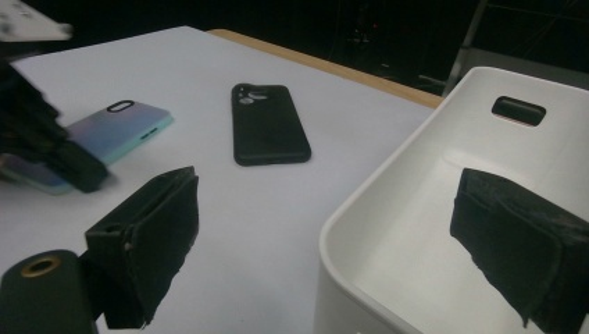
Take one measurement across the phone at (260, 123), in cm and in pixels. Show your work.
True span ≈ 7.6 cm
Edges: (232, 125), (300, 122)
Apparent span = √((300 - 232)² + (125 - 122)²) = 68 px
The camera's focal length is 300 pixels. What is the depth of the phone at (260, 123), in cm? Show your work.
Distance from the camera = focal length · true span / apparent span = 300 · 7.6 / 68 = 33.5 cm
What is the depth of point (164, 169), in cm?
28.4
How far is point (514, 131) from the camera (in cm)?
28.3
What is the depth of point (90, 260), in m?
0.06
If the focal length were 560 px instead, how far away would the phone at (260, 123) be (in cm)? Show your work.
Distance from the camera = focal length · true span / apparent span = 560 · 7.6 / 68 = 62.6 cm
